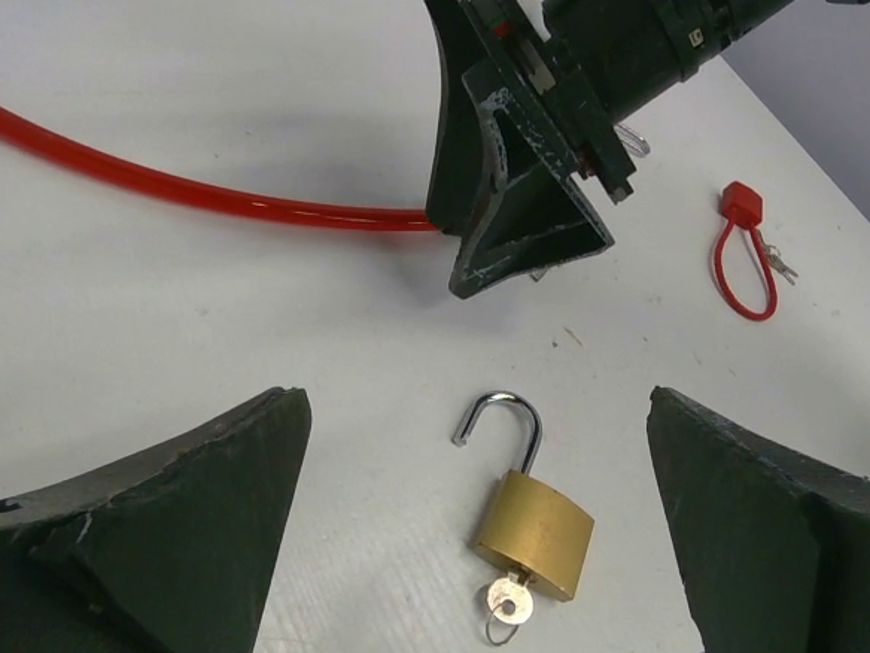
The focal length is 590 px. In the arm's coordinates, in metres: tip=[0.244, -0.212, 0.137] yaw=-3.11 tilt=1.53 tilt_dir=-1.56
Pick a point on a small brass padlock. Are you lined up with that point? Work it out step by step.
Small brass padlock: pixel (535, 534)
Spot straight below the gripper: (352, 534)
Offset right in the picture: about 0.074 m
Offset up in the picture: about 0.006 m
Picture right, in the arm's axes = (cos(yaw), sin(yaw)) = (cos(-3.11), sin(-3.11)) = (-1.000, -0.032)
Picture up, in the arm's axes = (-sin(yaw), cos(yaw)) = (0.032, -1.000)
Move = offset right * picture right + offset up * picture up = 0.074 * (-1.000, -0.032) + 0.006 * (0.032, -1.000) = (-0.074, -0.008) m
Target = tip + move = (0.244, -0.212) + (-0.074, -0.008) = (0.170, -0.220) m
Length of the move = sqrt((-0.074)^2 + (-0.008)^2) = 0.074 m
Lined up (within 0.02 m)? 0.074 >= 0.02, so no
